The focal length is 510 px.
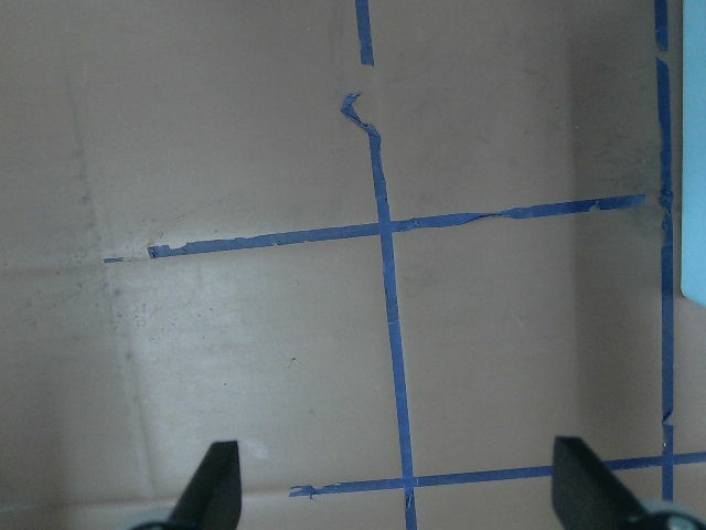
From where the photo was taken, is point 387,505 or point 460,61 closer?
point 460,61

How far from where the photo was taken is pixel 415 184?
0.435 metres

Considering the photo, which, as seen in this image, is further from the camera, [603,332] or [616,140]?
[603,332]

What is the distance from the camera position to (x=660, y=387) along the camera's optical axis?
459mm

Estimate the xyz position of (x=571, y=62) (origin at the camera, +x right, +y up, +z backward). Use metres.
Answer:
(0.173, 0.163, -0.416)

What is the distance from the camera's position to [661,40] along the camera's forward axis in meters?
0.411

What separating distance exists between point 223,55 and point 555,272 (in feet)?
1.103

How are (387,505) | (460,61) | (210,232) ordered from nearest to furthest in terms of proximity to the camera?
(460,61) → (210,232) → (387,505)

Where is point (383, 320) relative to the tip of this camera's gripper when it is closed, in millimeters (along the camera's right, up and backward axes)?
(10, 7, -296)

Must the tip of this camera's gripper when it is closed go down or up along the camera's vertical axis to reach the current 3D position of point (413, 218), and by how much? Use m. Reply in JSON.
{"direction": "up", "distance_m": 0.098}

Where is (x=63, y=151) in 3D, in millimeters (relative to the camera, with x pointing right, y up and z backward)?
(-256, 95, -439)

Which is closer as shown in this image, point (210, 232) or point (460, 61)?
point (460, 61)

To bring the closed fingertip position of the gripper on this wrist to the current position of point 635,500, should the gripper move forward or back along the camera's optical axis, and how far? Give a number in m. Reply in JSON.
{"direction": "back", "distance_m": 0.049}

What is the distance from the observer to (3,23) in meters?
0.422

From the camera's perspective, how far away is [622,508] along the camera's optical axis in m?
0.110

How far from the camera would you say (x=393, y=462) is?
0.478 m

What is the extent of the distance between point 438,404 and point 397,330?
0.080 metres

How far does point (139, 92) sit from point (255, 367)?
258 millimetres

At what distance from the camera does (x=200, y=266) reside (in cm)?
45.2

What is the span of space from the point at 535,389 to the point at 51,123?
485 millimetres

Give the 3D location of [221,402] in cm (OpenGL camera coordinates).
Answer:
(-12.9, -13.1, -47.3)

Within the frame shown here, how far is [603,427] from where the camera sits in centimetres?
46.7

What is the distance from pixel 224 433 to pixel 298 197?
0.762 ft

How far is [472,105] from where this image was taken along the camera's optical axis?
423 mm

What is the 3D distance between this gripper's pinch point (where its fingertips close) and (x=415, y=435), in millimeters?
332

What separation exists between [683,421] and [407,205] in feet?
1.054

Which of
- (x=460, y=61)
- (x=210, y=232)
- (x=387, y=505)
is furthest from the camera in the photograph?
(x=387, y=505)
